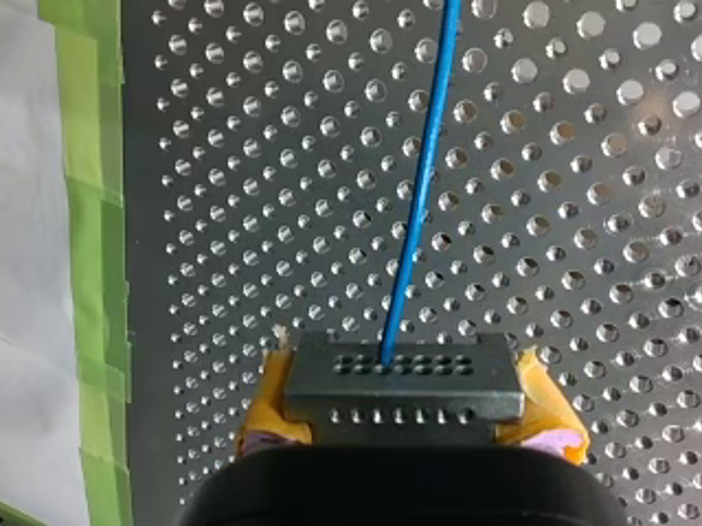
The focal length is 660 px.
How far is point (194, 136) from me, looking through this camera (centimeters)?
33.4 centimeters
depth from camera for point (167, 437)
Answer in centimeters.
44.7 centimeters
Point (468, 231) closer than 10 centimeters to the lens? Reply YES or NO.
NO
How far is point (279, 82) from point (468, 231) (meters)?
0.108 meters
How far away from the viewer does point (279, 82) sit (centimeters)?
30.1 centimeters
